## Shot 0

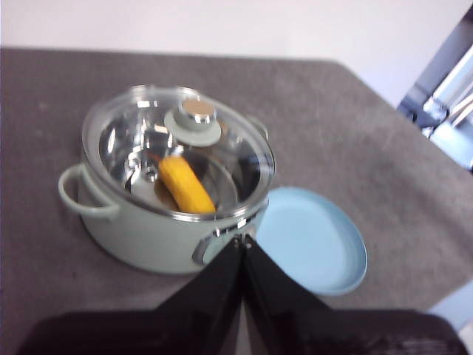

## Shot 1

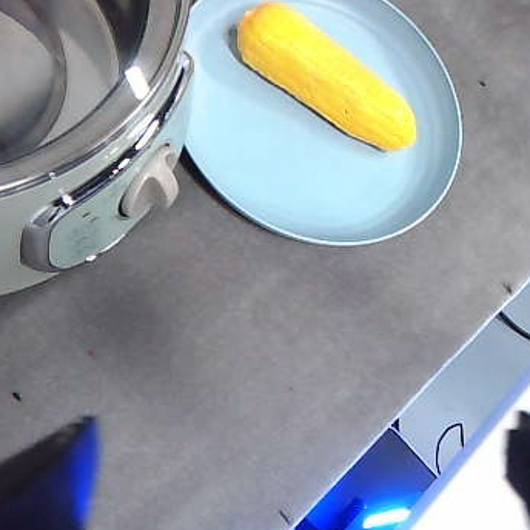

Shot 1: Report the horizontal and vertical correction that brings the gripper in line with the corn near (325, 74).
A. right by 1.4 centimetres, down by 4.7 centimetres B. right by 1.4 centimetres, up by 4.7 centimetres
B.
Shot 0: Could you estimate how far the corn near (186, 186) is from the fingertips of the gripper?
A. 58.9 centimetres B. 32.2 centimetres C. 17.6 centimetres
B.
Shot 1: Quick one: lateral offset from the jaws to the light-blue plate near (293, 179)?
Left by 0.7 centimetres.
